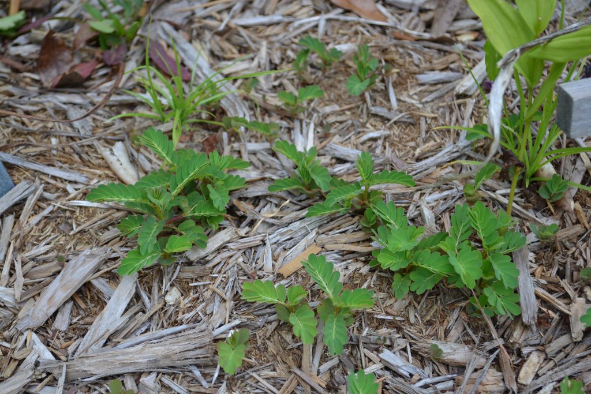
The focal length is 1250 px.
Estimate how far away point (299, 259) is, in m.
0.922
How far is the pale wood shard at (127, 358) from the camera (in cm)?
88.4
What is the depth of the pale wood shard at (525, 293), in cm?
90.2
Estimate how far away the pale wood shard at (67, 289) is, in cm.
91.7
